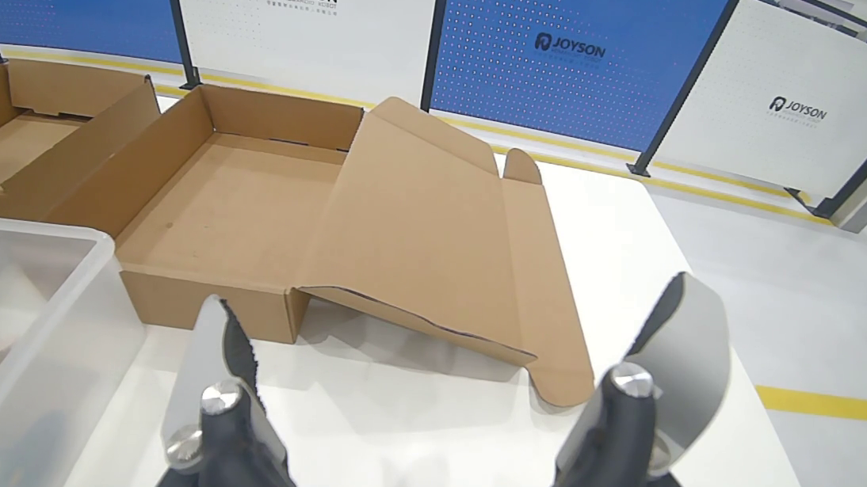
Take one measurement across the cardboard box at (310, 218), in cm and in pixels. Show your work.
True span ≈ 48.1 cm
Edges: (92, 174), (564, 269)
Span in the image = √((564 − 92)² + (269 − 174)²) = 481 px
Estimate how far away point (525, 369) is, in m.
0.333
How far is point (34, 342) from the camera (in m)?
0.186
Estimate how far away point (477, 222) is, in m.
0.432
